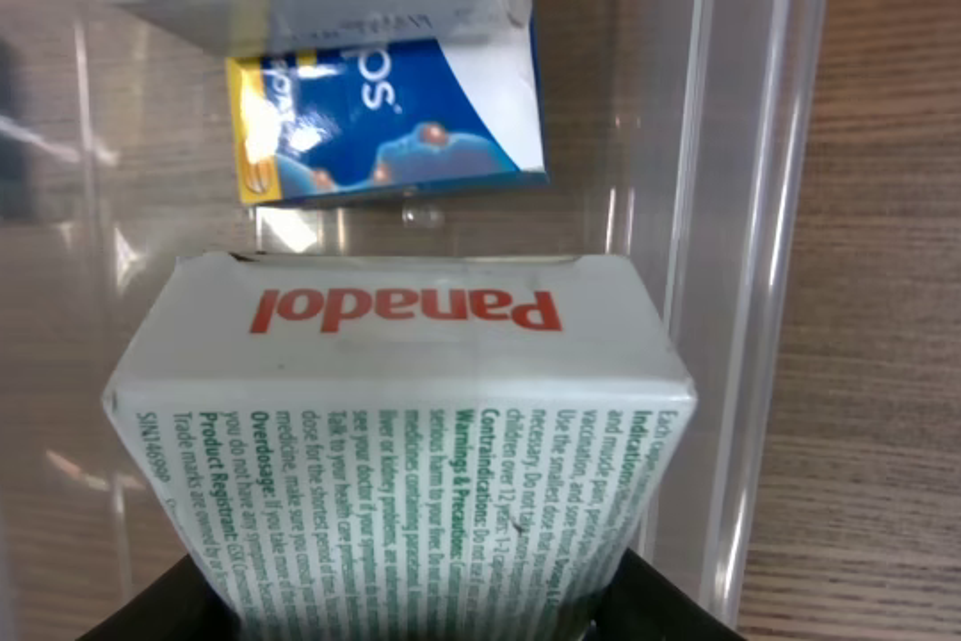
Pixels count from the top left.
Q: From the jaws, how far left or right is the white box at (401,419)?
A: left: 0.2 cm
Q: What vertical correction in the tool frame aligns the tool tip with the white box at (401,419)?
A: up: 4.1 cm
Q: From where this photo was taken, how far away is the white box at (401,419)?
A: 5.2 cm
